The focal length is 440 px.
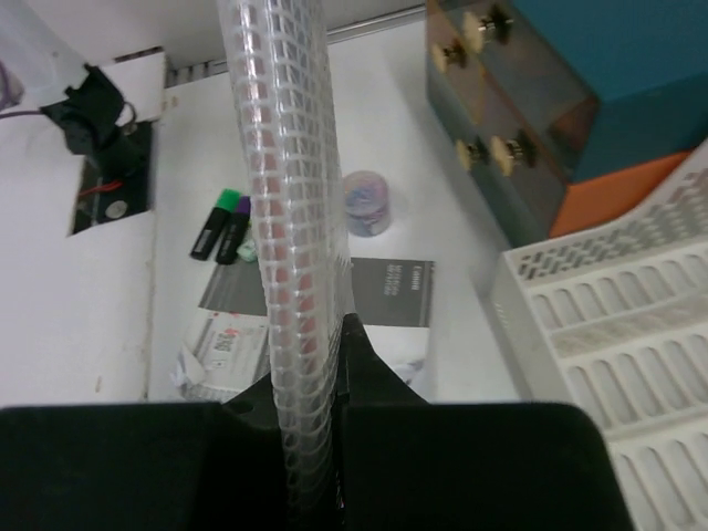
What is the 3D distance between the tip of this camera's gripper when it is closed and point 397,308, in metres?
0.314

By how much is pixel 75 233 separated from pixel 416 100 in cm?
51.6

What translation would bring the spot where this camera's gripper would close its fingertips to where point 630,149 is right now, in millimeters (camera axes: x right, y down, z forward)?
(202, -105, 162)

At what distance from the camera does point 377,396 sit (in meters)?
0.080

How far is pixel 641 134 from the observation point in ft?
0.984

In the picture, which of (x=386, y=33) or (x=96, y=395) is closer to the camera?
(x=96, y=395)

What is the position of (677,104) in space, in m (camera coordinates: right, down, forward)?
(0.211, -0.108, 0.284)

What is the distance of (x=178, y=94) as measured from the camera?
2.391ft

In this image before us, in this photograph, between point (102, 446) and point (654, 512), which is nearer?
point (102, 446)

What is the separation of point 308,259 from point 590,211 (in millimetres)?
361

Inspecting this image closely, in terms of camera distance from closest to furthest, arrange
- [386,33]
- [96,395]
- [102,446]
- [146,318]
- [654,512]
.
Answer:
[102,446] → [654,512] → [96,395] → [146,318] → [386,33]

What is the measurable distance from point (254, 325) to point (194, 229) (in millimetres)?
181

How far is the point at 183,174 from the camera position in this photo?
0.627 metres

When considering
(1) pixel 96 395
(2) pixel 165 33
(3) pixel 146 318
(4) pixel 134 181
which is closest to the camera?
(1) pixel 96 395

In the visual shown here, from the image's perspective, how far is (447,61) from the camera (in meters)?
0.480

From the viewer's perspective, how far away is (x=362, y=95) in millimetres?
658

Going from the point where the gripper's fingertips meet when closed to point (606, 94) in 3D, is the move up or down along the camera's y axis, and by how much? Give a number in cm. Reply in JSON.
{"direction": "up", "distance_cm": 12.7}

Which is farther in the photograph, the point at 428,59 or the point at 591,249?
the point at 428,59

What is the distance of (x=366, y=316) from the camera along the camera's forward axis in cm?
45.8

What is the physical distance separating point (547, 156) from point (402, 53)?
1.439 feet

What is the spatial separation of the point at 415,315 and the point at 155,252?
0.344 m

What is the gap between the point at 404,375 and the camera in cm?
40.0

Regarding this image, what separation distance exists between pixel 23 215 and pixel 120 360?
32.3cm

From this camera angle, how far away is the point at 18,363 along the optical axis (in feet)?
1.650

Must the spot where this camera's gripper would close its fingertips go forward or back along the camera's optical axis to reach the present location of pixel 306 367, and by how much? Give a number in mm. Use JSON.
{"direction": "back", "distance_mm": 74}

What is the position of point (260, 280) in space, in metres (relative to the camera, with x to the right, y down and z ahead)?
(-0.110, 0.013, 0.504)

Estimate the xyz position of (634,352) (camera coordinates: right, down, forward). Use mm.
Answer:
(262, 79, 408)
